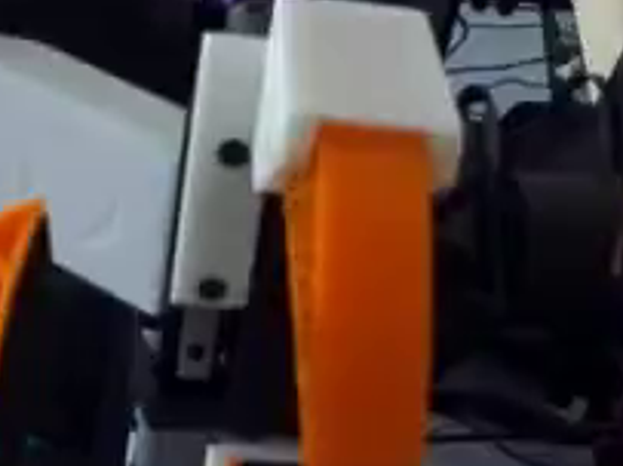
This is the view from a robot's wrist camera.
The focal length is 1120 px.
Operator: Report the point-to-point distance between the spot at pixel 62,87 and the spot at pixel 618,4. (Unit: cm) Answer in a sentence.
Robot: The estimated distance from the spot at pixel 618,4 to the spot at pixel 62,87 is 32.0 centimeters.
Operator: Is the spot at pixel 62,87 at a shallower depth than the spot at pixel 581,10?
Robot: yes
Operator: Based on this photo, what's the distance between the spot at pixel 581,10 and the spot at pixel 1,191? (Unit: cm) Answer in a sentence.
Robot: Between the spot at pixel 581,10 and the spot at pixel 1,191, the distance is 36.1 centimeters.
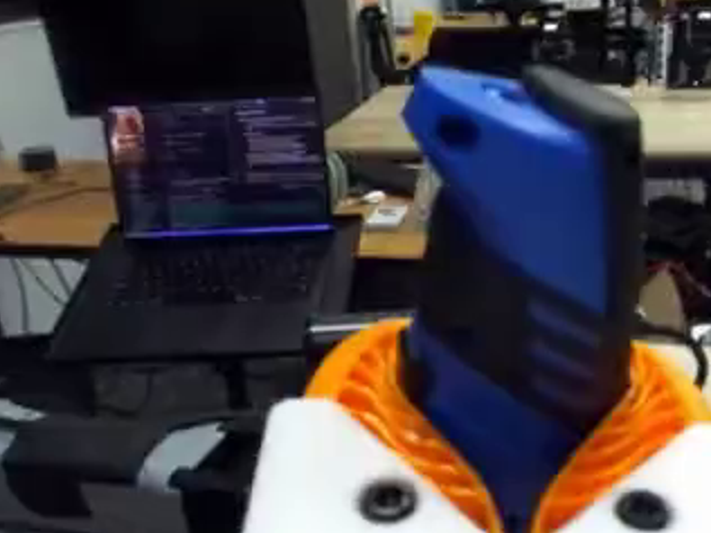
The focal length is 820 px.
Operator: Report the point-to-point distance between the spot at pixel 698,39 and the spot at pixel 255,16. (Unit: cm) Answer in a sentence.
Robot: The estimated distance from the spot at pixel 255,16 to the spot at pixel 698,39 is 143.3 centimeters.
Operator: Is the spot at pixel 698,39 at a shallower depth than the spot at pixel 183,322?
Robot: no
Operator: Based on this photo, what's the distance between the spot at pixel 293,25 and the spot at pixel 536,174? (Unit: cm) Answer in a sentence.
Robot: Between the spot at pixel 293,25 and the spot at pixel 536,174, the distance is 190.8 centimeters.
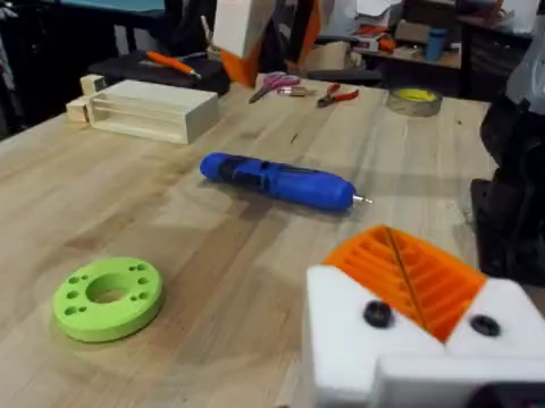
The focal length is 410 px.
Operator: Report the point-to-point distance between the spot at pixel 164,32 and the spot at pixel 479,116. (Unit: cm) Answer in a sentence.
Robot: The estimated distance from the spot at pixel 479,116 to the spot at pixel 164,32 is 132.7 centimeters.
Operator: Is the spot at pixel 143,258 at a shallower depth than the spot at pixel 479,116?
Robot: yes
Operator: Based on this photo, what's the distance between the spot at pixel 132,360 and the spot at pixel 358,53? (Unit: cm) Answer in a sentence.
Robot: Between the spot at pixel 132,360 and the spot at pixel 358,53, the distance is 175.4 centimeters.
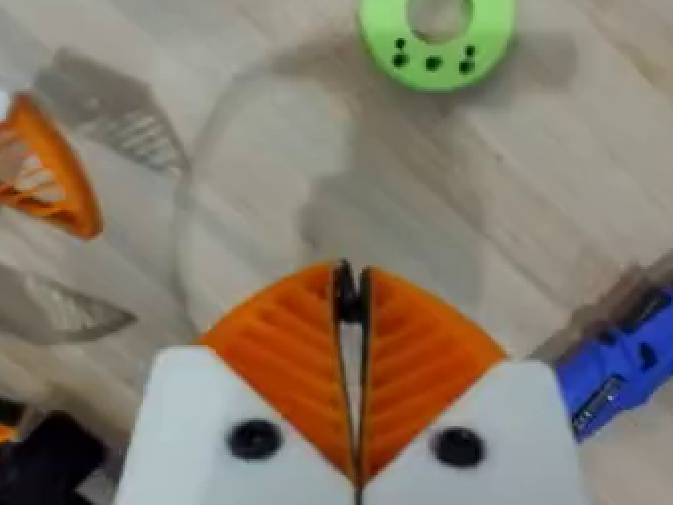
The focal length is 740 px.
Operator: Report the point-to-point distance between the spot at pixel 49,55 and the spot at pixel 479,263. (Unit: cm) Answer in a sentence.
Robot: The estimated distance from the spot at pixel 479,263 to the spot at pixel 49,55 is 28.9 centimeters.
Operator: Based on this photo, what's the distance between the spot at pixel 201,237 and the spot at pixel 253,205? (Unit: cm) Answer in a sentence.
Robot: Between the spot at pixel 201,237 and the spot at pixel 253,205, the distance is 3.9 centimeters.
